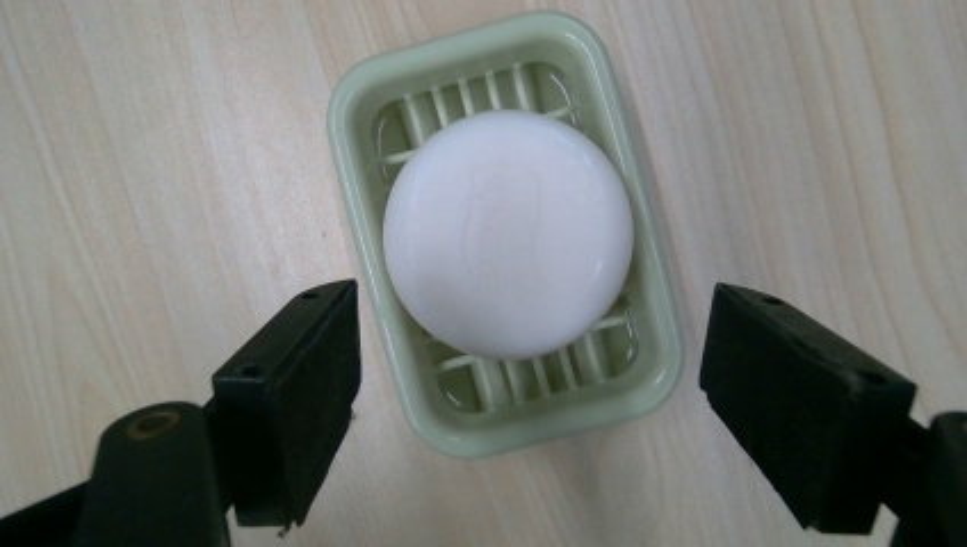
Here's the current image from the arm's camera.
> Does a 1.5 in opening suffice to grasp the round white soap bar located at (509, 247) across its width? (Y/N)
N.
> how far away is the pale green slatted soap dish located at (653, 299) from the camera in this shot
5.6 in.
